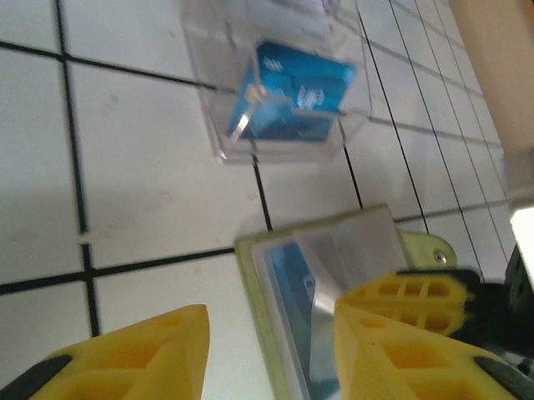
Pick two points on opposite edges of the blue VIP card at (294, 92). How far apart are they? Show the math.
Real span ≈ 5.2 cm
Edges: (281, 140), (305, 53)
Span in pixels = √((305 − 281)² + (140 − 53)²) = 90 px
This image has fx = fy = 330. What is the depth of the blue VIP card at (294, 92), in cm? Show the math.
Depth = focal length × real span / span in pixels = 330 × 5.2 / 90 = 19.1 cm
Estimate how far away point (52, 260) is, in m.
0.125
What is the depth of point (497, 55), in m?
0.638
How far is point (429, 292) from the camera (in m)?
0.157
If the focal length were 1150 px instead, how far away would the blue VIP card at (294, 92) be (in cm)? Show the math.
Depth = focal length × real span / span in pixels = 1150 × 5.2 / 90 = 66.4 cm
